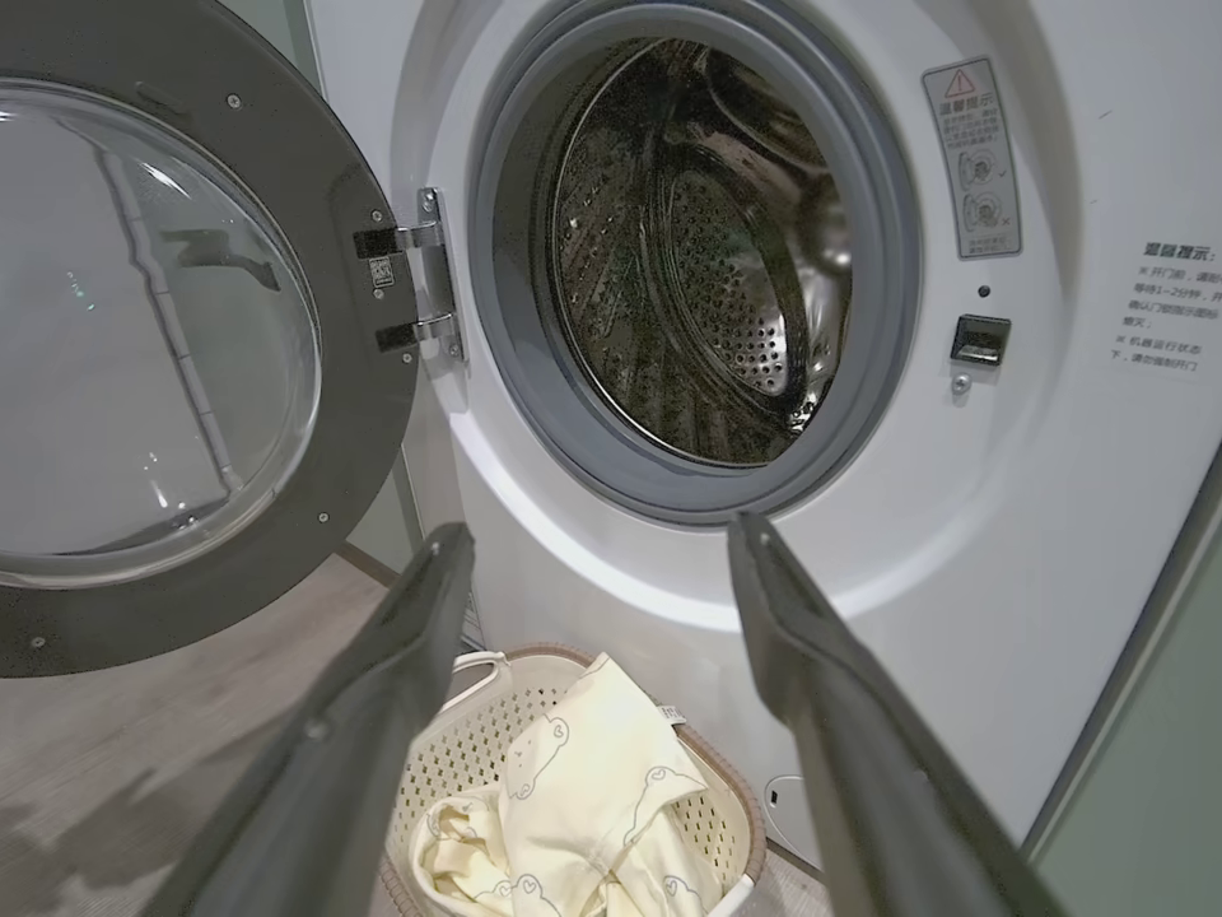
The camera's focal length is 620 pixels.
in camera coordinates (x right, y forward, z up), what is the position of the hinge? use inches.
(-5.6, 19.5, 6.8)
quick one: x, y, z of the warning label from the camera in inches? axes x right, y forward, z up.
(6.0, 10.1, 6.1)
